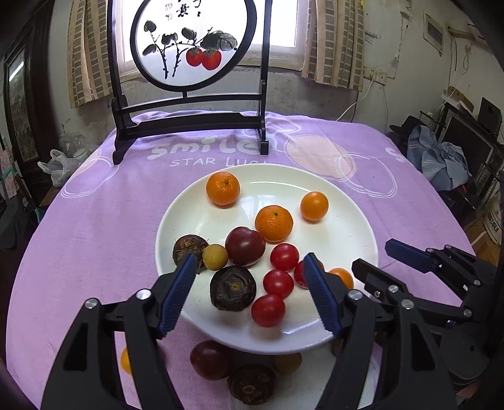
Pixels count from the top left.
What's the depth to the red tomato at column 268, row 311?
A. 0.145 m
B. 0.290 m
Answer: A. 0.145 m
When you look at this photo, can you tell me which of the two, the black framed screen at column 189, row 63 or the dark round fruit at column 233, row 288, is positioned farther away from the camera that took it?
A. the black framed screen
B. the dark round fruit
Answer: A. the black framed screen
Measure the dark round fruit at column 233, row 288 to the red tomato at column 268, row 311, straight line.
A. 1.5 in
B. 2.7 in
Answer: A. 1.5 in
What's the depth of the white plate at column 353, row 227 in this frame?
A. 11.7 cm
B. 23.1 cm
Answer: B. 23.1 cm
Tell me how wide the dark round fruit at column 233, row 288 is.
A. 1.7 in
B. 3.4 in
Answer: A. 1.7 in
